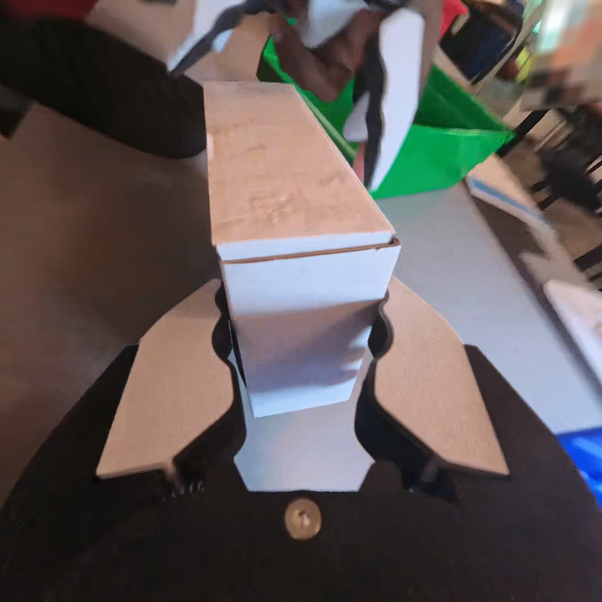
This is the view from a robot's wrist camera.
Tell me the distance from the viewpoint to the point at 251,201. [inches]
3.7 inches, roughly.
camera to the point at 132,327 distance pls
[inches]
It's 7.4 inches away.
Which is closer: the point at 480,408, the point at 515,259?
The closer one is the point at 480,408.
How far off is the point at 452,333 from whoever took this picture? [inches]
Its depth is about 3.7 inches.
